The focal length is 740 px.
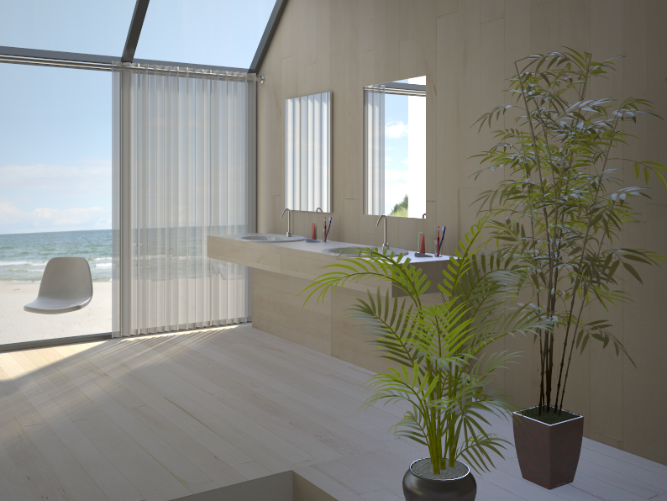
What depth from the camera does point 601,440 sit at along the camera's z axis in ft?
11.6

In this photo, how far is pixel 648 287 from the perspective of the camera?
325cm

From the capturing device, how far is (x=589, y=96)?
3.43m

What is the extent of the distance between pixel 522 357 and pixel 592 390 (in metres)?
0.44

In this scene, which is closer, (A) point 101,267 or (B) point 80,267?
(B) point 80,267

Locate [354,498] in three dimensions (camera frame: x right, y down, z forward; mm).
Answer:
(80, 942, 2948)

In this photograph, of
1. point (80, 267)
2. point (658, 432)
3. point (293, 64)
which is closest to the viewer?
point (658, 432)

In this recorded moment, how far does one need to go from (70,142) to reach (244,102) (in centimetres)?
1015

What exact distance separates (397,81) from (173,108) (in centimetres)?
203

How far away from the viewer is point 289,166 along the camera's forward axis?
19.0 ft

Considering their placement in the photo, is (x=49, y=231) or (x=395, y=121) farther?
(x=49, y=231)

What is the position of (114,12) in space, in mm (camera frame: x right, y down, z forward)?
(-4543, -4933, 15109)

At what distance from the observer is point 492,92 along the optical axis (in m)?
3.95

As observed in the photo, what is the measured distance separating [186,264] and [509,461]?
3356 millimetres

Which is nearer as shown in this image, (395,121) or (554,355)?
(554,355)

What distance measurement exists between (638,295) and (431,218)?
4.69 feet

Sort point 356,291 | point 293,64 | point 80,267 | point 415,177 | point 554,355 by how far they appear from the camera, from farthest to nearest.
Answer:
point 293,64 → point 80,267 → point 356,291 → point 415,177 → point 554,355

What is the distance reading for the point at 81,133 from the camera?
15.1 m

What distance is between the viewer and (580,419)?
304cm

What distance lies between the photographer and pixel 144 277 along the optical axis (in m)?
5.78

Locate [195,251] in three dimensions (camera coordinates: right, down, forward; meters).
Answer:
(-1.10, 0.01, 5.96)

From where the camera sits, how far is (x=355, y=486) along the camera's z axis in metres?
3.06

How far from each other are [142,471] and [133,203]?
288 cm
